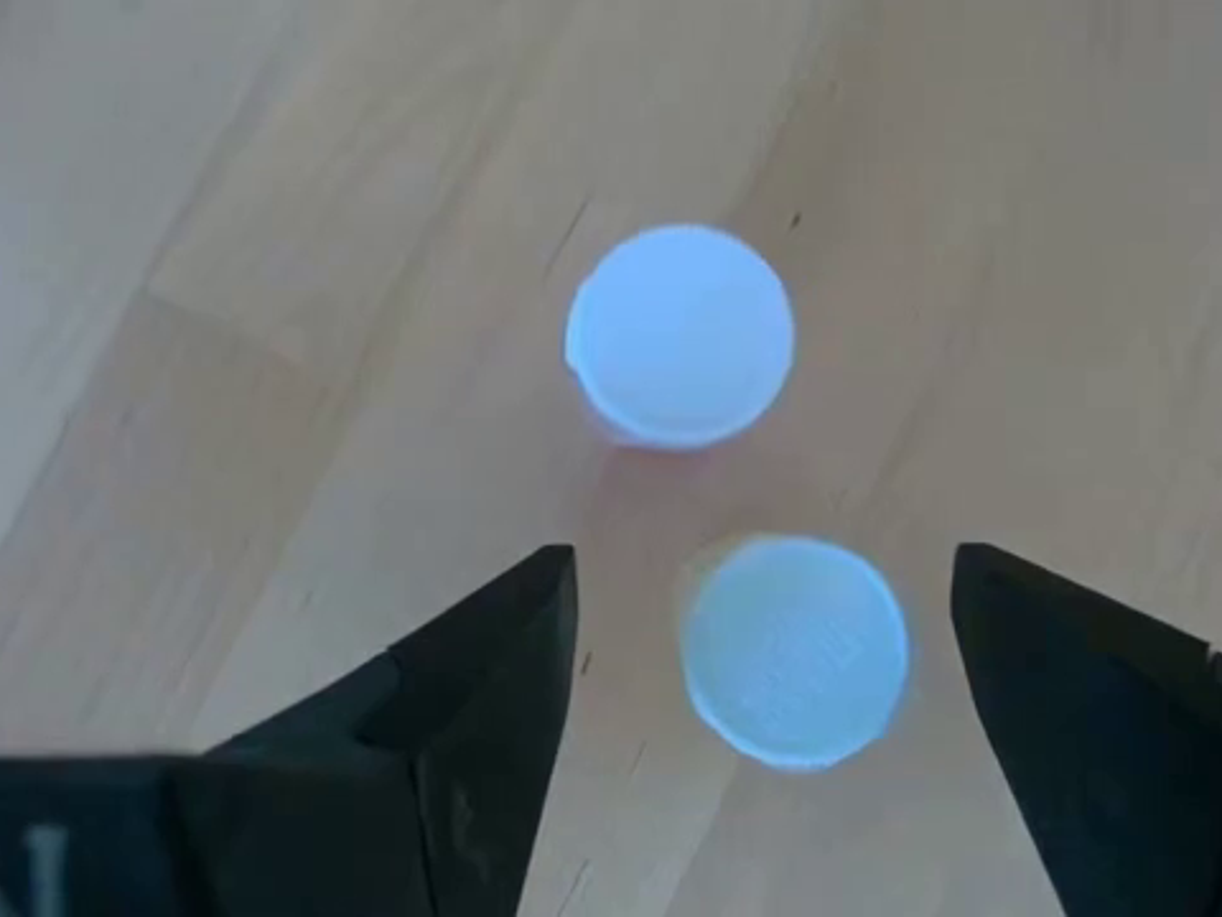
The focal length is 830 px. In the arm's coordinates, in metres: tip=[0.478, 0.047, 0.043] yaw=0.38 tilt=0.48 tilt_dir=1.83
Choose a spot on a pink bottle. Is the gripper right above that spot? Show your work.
Pink bottle: at (681, 337)
Going straight down, the gripper lands at: (759, 592)
Error right in the picture ≈ -0.012 m
Error up in the picture ≈ 0.030 m
Picture right, in the arm's axes = (cos(yaw), sin(yaw)) = (cos(0.38), sin(0.38)) = (0.929, 0.371)
Picture up, in the arm's axes = (-sin(yaw), cos(yaw)) = (-0.371, 0.929)
Move = error right × picture right + error up × picture up = -0.012 × (0.929, 0.371) + 0.030 × (-0.371, 0.929) = (-0.022, 0.023) m
Goal = tip + move = (0.478, 0.047) + (-0.022, 0.023) = (0.456, 0.070) m
Length of the move = √((-0.022)² + 0.023²) = 0.032 m
Lined up (within 0.02 m)? 0.032 ≥ 0.02, so no
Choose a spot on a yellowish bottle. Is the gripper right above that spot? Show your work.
Yellowish bottle: at (795, 648)
Going straight down, the gripper lands at: (759, 592)
Error right in the picture ≈ 0.001 m
Error up in the picture ≈ -0.005 m
Picture right, in the arm's axes = (cos(yaw), sin(yaw)) = (cos(0.38), sin(0.38)) = (0.929, 0.371)
Picture up, in the arm's axes = (-sin(yaw), cos(yaw)) = (-0.371, 0.929)
Move = error right × picture right + error up × picture up = 0.001 × (0.929, 0.371) + (-0.005) × (-0.371, 0.929) = (0.003, -0.004) m
Goal = tip + move = (0.478, 0.047) + (0.003, -0.004) = (0.481, 0.043) m
Length of the move = √(0.003² + (-0.004)²) = 0.005 m
Lined up (within 0.02 m)? 0.005 < 0.02, so yes
